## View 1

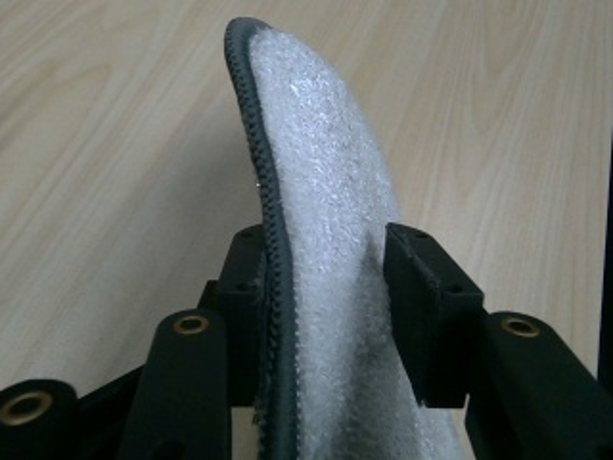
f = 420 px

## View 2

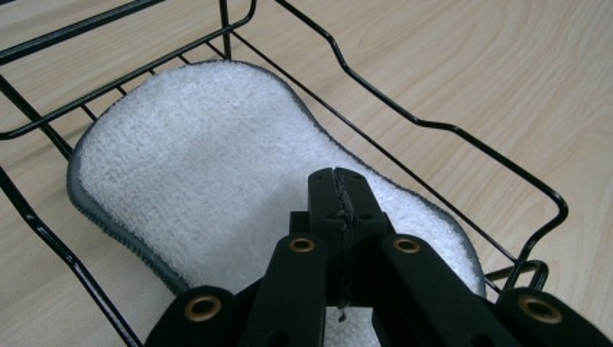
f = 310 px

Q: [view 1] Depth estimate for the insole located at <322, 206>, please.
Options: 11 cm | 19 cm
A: 11 cm
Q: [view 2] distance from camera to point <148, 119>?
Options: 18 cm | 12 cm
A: 12 cm
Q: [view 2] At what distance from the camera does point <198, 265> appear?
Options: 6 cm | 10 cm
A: 10 cm
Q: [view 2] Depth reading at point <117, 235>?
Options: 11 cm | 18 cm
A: 11 cm
